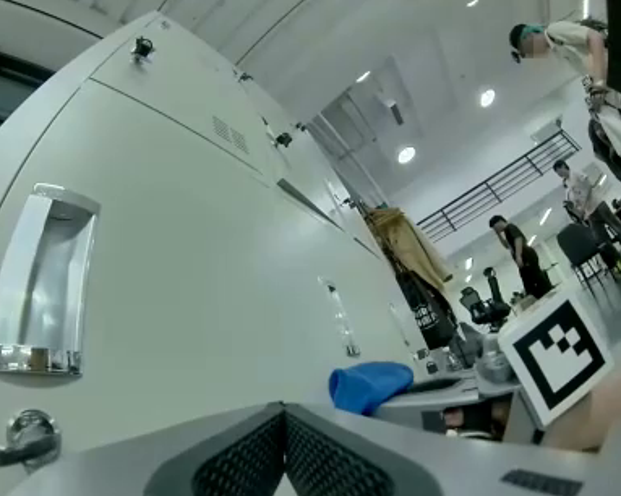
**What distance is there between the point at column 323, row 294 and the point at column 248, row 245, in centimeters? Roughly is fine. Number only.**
13

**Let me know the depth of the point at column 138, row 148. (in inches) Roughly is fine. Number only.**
7

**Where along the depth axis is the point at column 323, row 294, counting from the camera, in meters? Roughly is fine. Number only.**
0.31

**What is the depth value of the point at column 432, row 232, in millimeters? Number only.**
6397

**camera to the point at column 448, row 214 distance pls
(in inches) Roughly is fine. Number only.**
243

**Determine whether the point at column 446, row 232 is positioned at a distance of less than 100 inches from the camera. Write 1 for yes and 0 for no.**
0

